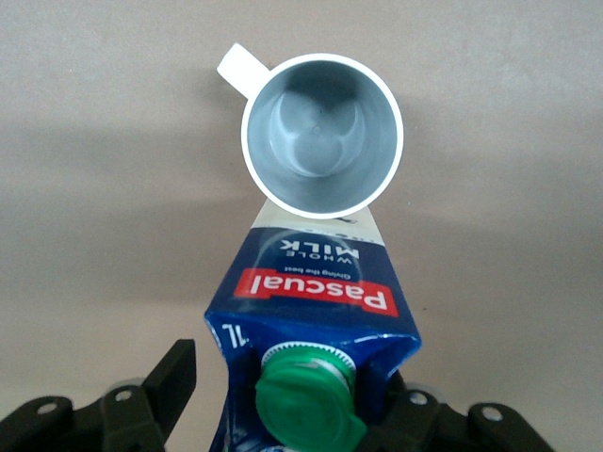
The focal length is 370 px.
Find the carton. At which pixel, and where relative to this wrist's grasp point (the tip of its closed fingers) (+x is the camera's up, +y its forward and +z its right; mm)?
(287, 370), offset (20, -55, 5)

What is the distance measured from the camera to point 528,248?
30.4cm

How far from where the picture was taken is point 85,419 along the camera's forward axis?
0.348 feet

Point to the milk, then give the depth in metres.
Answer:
(311, 312), 0.118 metres

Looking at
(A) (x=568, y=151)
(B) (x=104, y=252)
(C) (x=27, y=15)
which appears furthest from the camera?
(B) (x=104, y=252)

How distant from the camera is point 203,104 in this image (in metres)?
0.27

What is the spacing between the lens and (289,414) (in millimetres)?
112

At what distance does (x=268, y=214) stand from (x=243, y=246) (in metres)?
0.04

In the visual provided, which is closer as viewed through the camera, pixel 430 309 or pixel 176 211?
pixel 176 211

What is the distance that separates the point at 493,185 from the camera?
0.29 m

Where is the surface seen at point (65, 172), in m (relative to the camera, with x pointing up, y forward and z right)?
(0.045, 0.286, -0.189)

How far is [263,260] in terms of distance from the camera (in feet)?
0.48

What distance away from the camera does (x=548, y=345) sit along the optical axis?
1.097 ft

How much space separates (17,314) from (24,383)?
78mm

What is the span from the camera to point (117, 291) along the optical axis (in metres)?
0.32

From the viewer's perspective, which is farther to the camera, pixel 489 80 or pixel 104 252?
pixel 104 252

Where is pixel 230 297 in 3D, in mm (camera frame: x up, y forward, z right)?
(-23, 123, -25)

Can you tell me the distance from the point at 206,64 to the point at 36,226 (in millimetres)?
196

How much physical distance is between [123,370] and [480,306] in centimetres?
33.7
